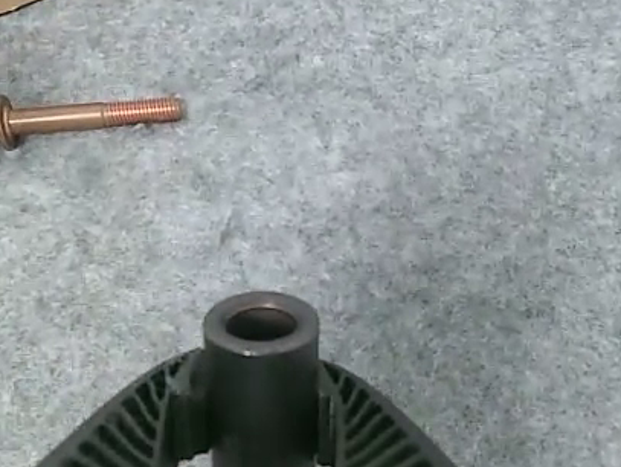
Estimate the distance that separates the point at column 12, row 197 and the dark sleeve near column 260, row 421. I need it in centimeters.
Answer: 18.5
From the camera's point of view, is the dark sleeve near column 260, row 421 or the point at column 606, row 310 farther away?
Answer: point at column 606, row 310
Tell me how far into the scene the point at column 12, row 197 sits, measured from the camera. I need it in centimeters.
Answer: 26.2
